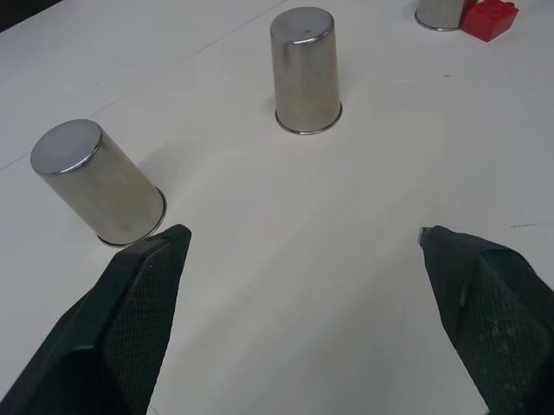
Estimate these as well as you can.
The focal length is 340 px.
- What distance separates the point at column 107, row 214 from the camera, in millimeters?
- I'd say 232 millimeters.
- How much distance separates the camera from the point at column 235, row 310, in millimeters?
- Depth: 210 millimeters.
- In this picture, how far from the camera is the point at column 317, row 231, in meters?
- The depth is 0.231 meters.
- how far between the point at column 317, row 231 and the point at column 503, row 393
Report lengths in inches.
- 6.6 inches or so.
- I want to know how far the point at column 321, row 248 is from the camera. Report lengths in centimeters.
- I'd estimate 22.3 centimeters.
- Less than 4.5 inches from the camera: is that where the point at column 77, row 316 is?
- Yes
